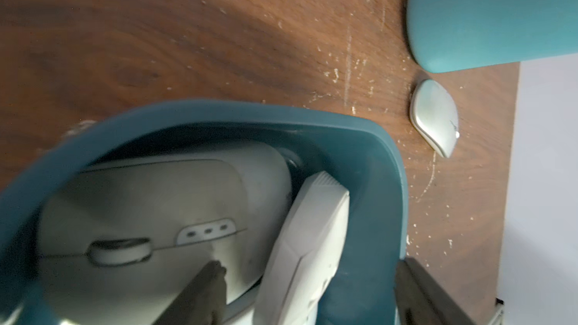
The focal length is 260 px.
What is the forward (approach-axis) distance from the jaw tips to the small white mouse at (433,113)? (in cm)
18.4
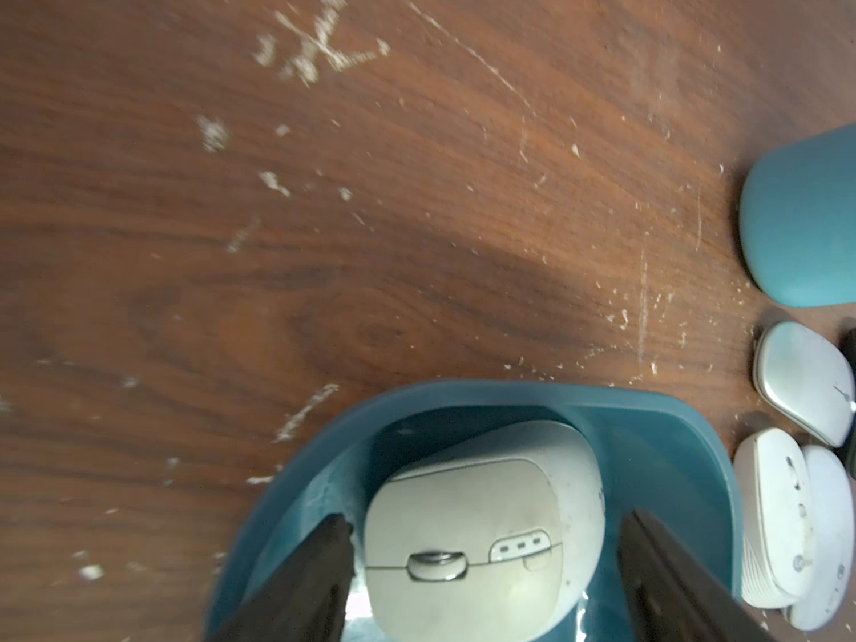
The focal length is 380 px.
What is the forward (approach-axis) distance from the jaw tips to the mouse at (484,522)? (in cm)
1.7
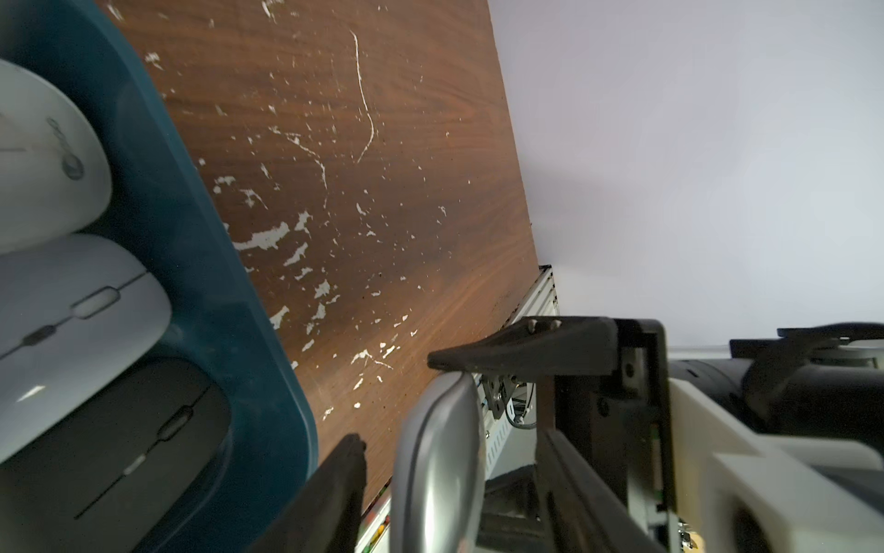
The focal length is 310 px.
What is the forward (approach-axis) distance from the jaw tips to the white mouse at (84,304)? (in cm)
4.2
